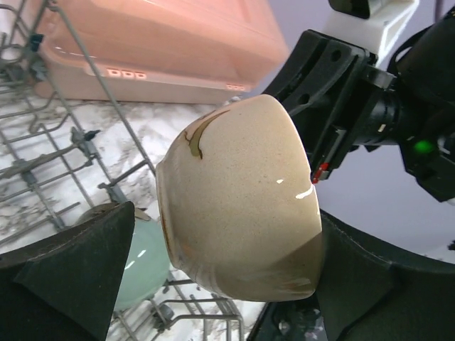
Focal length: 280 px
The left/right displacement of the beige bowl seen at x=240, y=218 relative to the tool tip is 0.4 inches right.
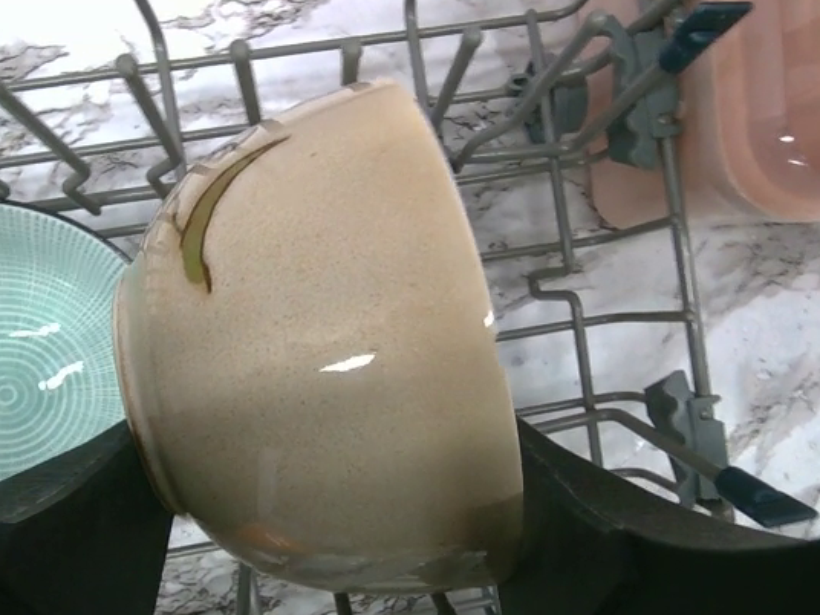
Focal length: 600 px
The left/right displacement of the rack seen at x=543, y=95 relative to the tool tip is 2.9 inches right.
